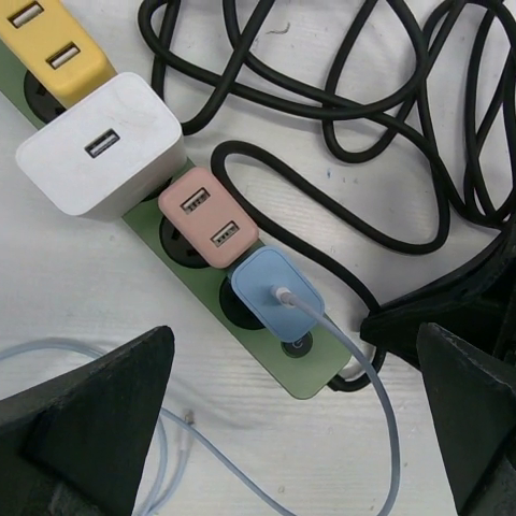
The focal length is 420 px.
### If the pink charger tows the yellow plug at (39, 31) behind it, which way is the pair heading in the image, right or left?
right

### If a spotlight sweeping sideways lit the pink charger first and then the yellow plug at (39, 31), which way was it moving, right or left?
left

